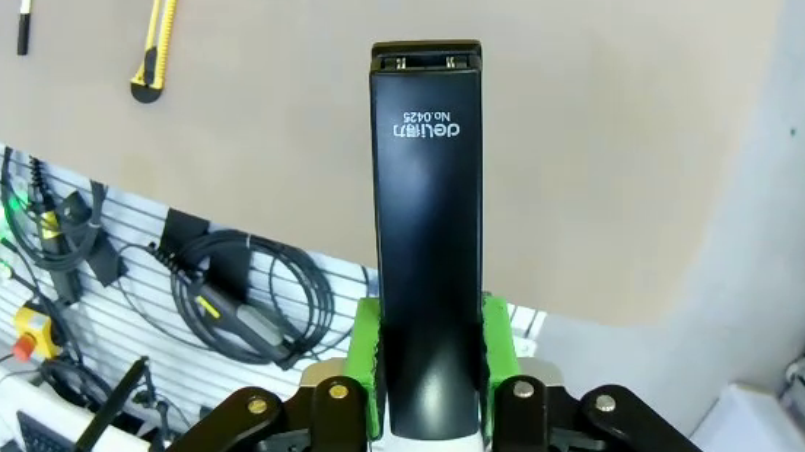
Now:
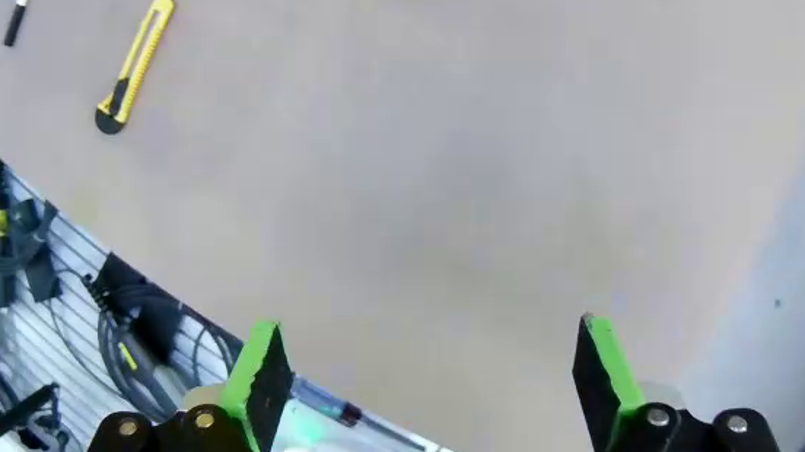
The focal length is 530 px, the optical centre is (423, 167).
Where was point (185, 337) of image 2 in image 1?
[258, 272]
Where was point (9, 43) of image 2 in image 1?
[23, 52]
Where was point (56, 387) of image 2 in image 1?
[146, 360]
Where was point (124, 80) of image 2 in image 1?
[152, 49]
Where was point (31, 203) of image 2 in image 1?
[77, 195]
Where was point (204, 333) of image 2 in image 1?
[275, 263]
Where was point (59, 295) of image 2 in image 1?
[125, 272]
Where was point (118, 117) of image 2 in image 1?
[154, 84]
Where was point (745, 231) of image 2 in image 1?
[747, 61]
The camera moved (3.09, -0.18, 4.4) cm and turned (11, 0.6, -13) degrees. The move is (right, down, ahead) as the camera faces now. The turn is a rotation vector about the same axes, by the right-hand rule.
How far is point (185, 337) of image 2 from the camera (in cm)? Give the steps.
In image 1: (258, 272)
Lens distortion: too large to triangulate
Depth by eye ≈ 61.5 cm
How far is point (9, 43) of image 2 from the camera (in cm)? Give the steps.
In image 1: (23, 52)
Lens distortion: too large to triangulate
Depth by eye ≈ 45.7 cm
